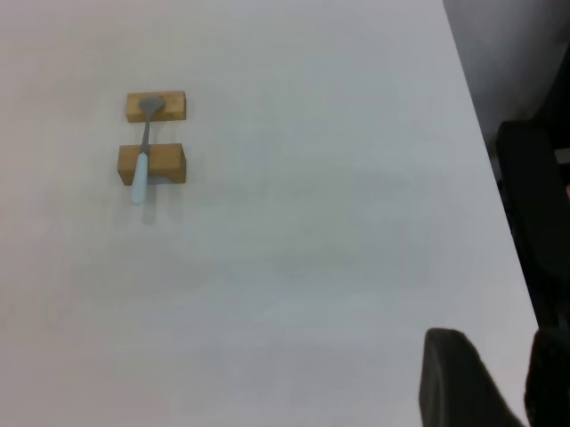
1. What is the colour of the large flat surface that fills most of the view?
The surface is white.
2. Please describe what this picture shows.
The picture shows a small utensil with a grey head and a light blue handle lying across two brown blocks on a white surface, with dark gripper fingers at the lower right.
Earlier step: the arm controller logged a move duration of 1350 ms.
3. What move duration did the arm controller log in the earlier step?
1350 ms
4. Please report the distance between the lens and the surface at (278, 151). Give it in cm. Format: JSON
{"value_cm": 56}
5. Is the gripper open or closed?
At least partly open.
